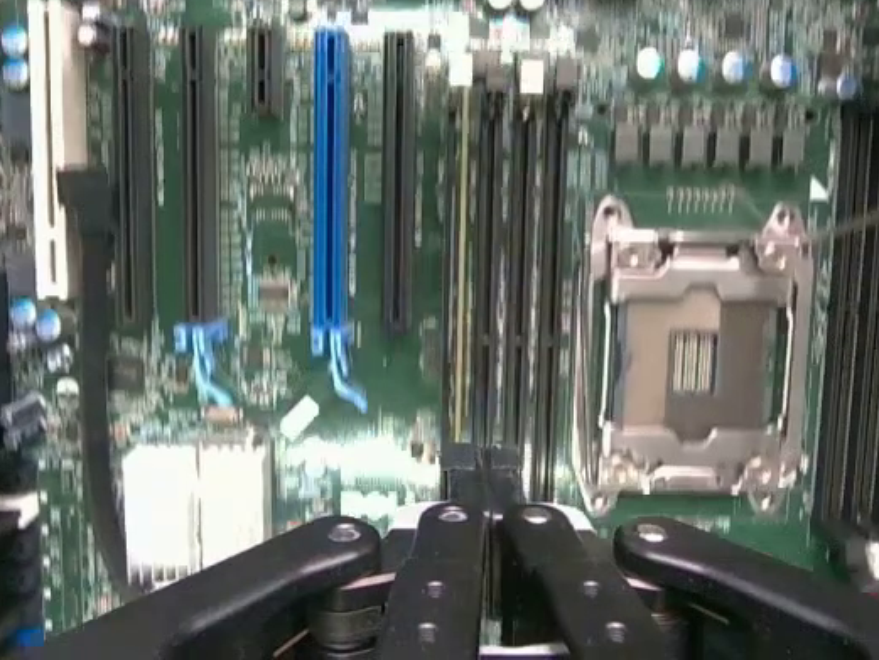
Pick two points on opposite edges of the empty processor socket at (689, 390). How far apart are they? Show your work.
Physical size ≈ 8.4 cm
Edges: (686, 490), (696, 232)
Size in the image = √((696 - 686)² + (490 - 232)²) = 258 px
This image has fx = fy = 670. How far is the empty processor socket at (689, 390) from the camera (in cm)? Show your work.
Depth = focal length · physical size / size in the image = 670 · 8.4 / 258 = 21.8 cm
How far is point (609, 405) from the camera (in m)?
0.214
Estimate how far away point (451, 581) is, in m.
0.087
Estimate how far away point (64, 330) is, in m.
0.207
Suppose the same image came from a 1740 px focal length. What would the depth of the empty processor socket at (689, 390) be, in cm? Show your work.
Depth = focal length · physical size / size in the image = 1740 · 8.4 / 258 = 56.7 cm
